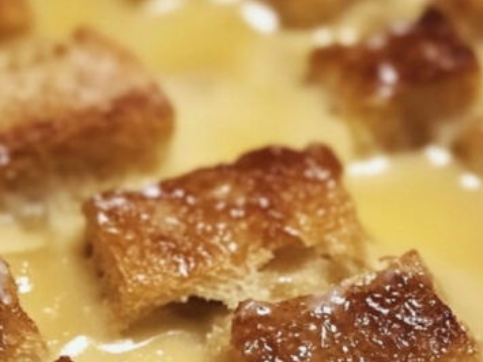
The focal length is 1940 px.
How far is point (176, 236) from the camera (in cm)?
31.5
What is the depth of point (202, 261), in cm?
31.2
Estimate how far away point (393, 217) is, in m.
0.34
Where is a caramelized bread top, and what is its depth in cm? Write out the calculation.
Location: (221, 229)
Opposite edges: (95, 261), (346, 193)
Apparent size = √((346 - 95)² + (261 - 193)²) = 260 px
Physical size ≈ 4.2 cm
Depth = focal length × physical size / apparent size = 1940 × 4.2 / 260 = 31.3 cm
